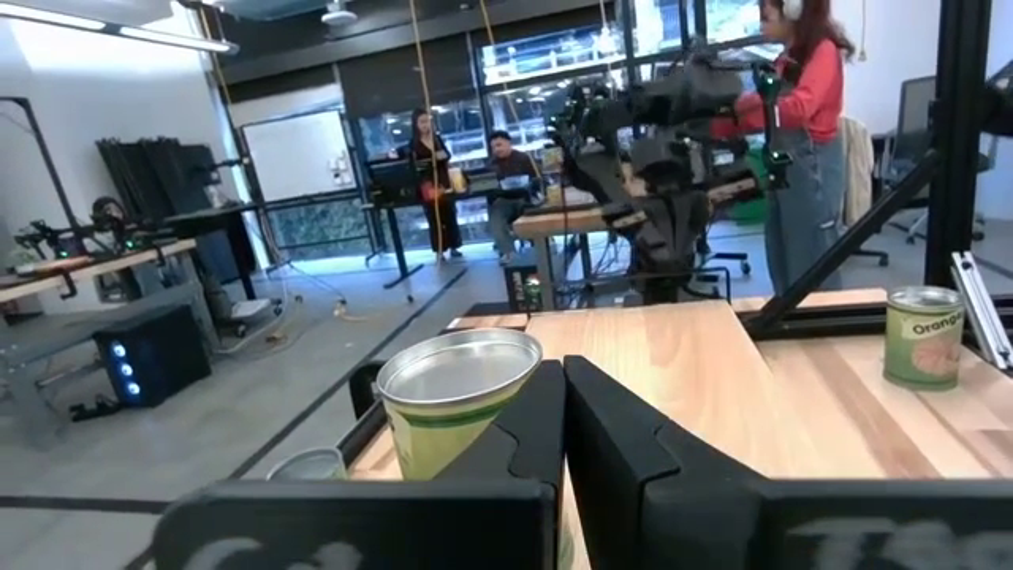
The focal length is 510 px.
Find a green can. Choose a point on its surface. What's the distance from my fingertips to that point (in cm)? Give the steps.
Where the fingertips would meet: pixel (559, 380), depth ≈ 11.0 cm
Green can: pixel (923, 307), depth ≈ 53.8 cm
Ahead = object depth - fingertip depth = 53.8 - 11.0 = 42.8 cm
Right of the fingertips ≈ 42.7 cm
Down from the fingertips ≈ 0.0 cm
Distance = √(ahead² + right² + down²) = √(42.8² + 42.7² + 0.0²) = 60.5 cm
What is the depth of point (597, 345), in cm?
44.3
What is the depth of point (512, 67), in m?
4.737
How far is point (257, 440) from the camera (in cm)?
238.5
